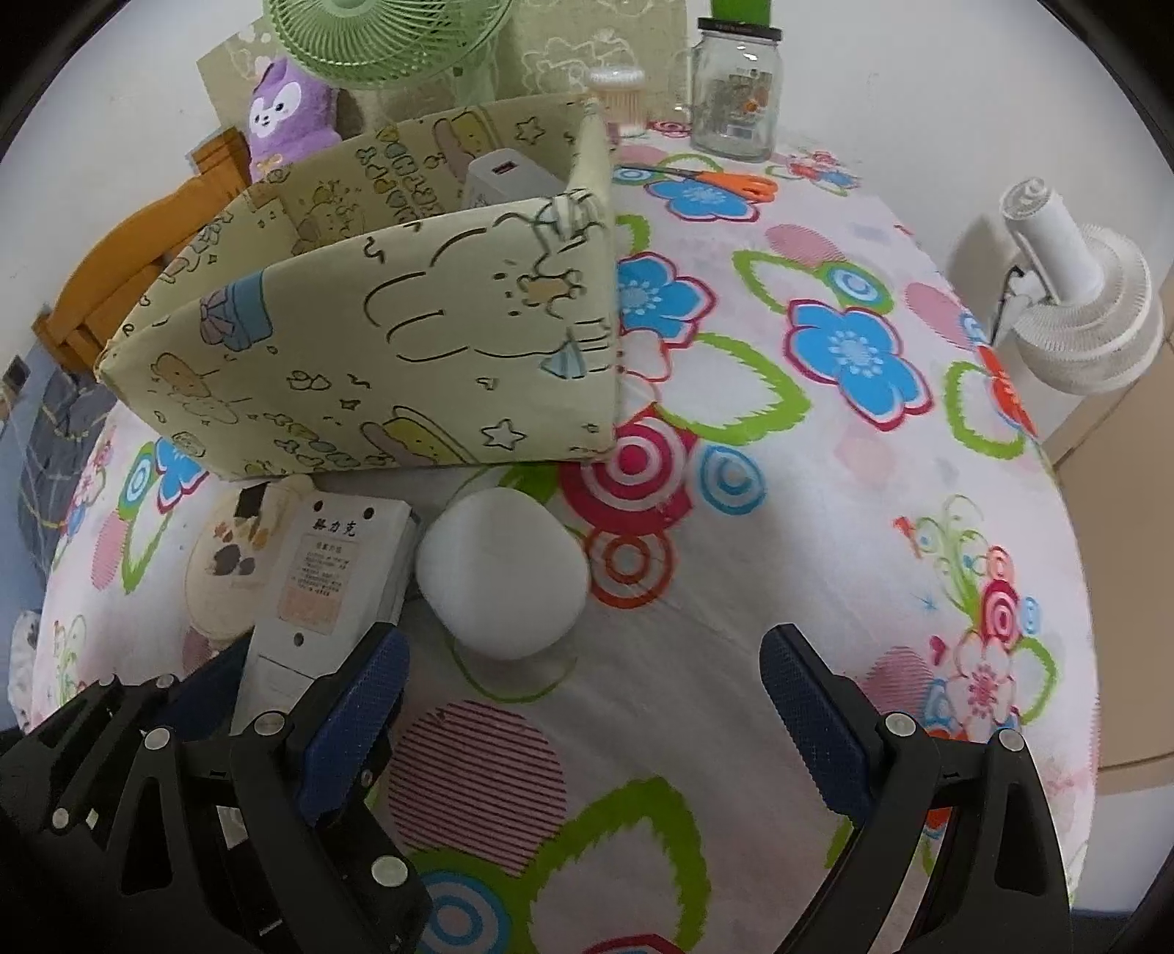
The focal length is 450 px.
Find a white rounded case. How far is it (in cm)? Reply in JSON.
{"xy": [507, 573], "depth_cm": 12.9}
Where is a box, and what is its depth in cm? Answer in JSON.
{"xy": [382, 352], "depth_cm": 10.3}
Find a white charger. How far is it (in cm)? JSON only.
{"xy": [507, 180], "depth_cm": 14.9}
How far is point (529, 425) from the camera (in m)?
0.135
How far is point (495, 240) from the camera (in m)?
0.079
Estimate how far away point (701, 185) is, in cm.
26.9
